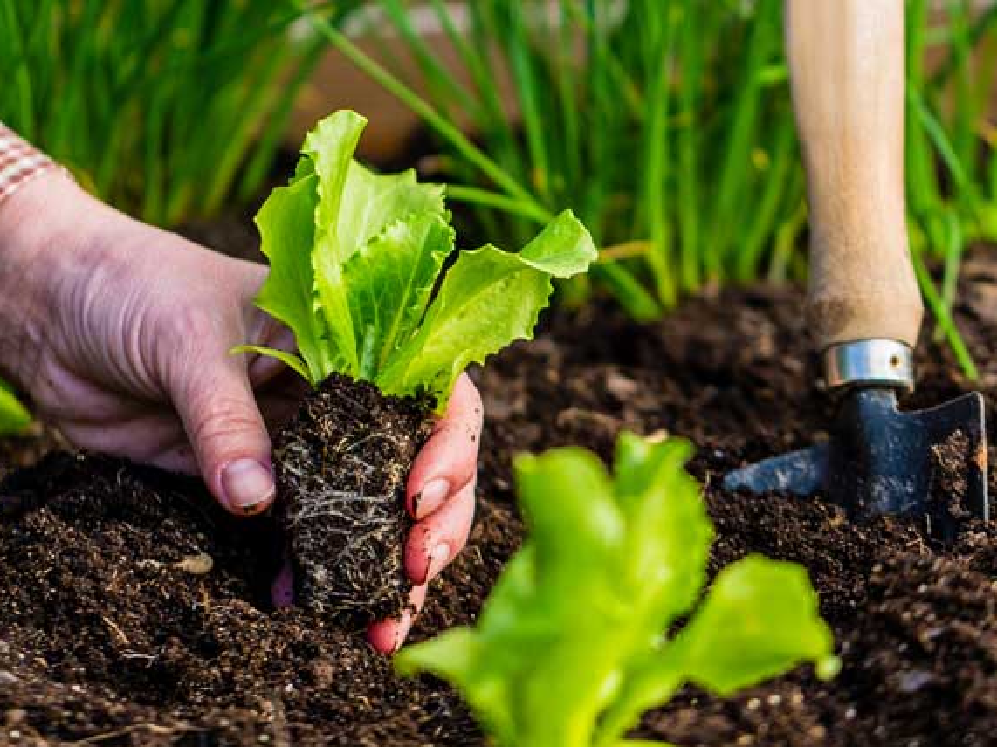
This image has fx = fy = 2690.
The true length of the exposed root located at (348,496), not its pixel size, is 2.7 inches.
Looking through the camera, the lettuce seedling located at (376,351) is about 30.1 inches away.
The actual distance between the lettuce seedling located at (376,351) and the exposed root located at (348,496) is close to 1.7 inches.
